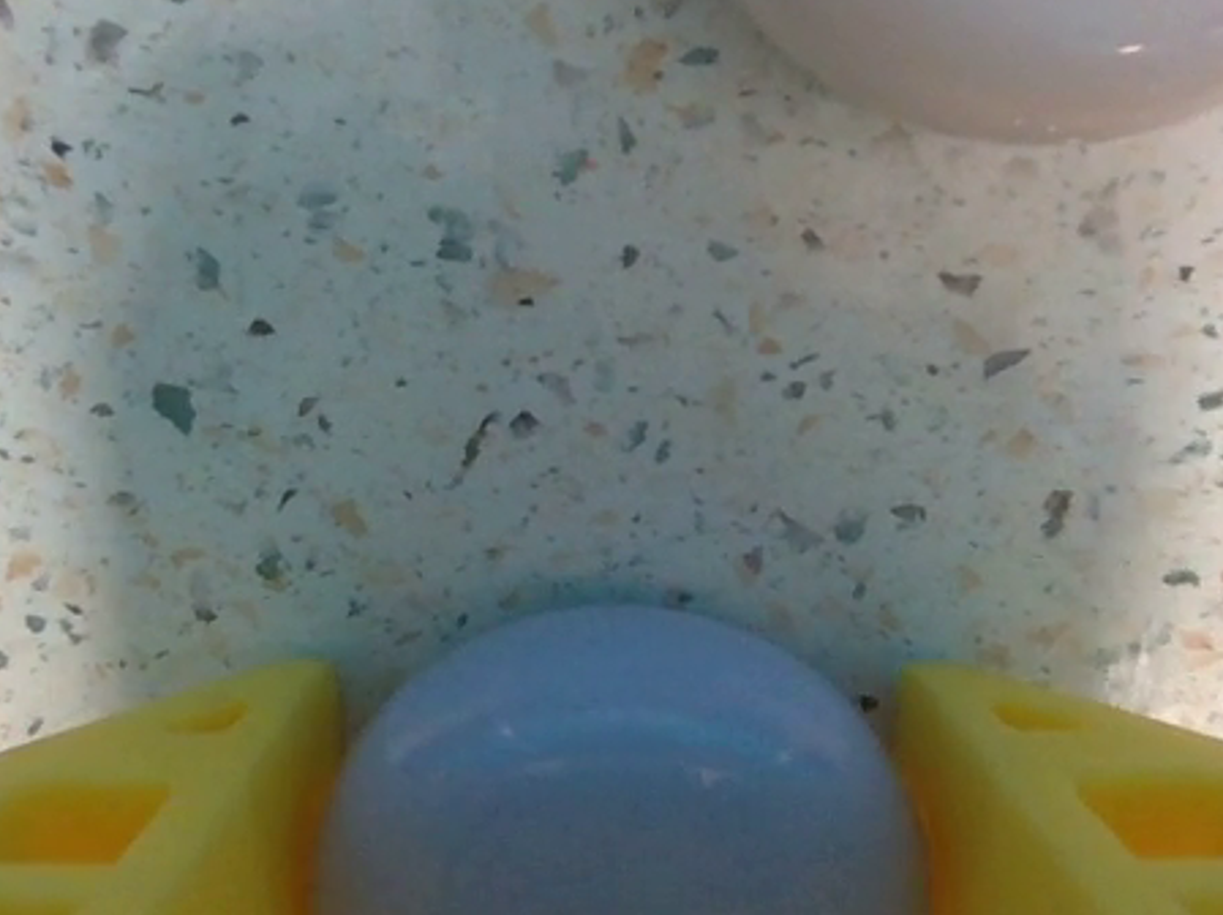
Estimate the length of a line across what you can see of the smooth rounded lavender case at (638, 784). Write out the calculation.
Physical span ≈ 4.2 cm
Edges: (339, 784), (897, 784)
Span in the image = 897 − 339 = 558 px
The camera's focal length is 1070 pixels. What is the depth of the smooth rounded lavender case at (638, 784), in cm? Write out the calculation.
Depth = focal length × physical span / span in the image = 1070 × 4.2 / 558 = 8.1 cm
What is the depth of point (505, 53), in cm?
7.9
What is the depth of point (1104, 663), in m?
0.091
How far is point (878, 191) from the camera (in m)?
0.081
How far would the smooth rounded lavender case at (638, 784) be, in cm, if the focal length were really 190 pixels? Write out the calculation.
Depth = focal length × physical span / span in the image = 190 × 4.2 / 558 = 1.4 cm
